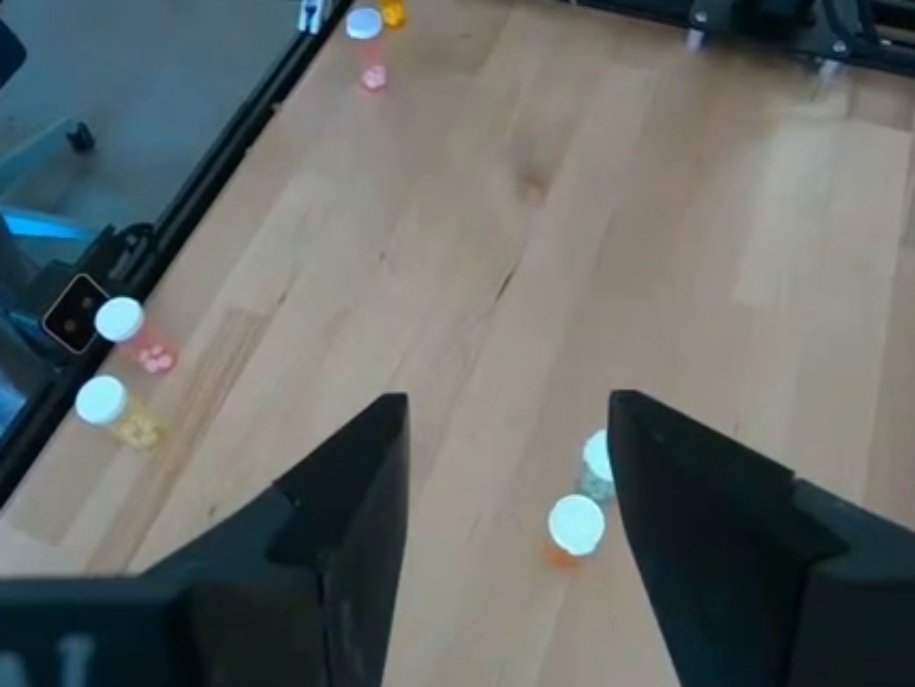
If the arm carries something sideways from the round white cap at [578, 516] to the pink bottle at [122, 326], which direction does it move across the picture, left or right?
left

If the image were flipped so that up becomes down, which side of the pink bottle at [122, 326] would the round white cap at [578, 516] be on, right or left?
right

